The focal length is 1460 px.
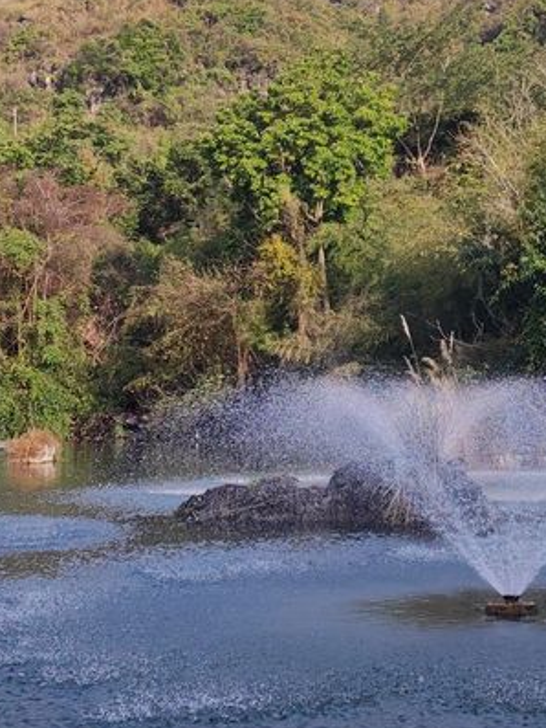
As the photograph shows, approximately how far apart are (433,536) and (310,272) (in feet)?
110

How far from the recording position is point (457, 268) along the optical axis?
56714mm

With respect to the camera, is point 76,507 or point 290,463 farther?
point 290,463

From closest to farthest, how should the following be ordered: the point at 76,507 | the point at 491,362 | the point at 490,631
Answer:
the point at 490,631, the point at 76,507, the point at 491,362

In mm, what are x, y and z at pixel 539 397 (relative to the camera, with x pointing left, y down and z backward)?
(-8790, 1068, -48453)

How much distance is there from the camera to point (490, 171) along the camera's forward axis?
2180 inches

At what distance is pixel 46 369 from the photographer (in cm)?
6724

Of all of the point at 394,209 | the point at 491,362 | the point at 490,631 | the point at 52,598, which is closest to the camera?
the point at 490,631

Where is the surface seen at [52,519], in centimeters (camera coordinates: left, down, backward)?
(531, 372, -3574)

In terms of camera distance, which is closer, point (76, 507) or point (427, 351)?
point (76, 507)

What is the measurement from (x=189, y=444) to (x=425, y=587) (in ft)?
118

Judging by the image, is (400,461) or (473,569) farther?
(400,461)

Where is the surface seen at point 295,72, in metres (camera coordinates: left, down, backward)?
(-1.06, -13.46, -66.67)

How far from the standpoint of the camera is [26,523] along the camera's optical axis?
35.1 meters

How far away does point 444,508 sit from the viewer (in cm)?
3078

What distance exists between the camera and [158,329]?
67.1 m

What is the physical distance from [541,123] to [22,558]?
3430 centimetres

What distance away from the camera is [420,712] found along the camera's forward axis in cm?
1639

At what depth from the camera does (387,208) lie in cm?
6336

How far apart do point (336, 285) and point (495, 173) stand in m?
11.4

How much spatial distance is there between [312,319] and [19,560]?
34057 mm

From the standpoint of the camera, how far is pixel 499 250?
5355 cm

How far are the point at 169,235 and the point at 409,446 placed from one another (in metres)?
34.2
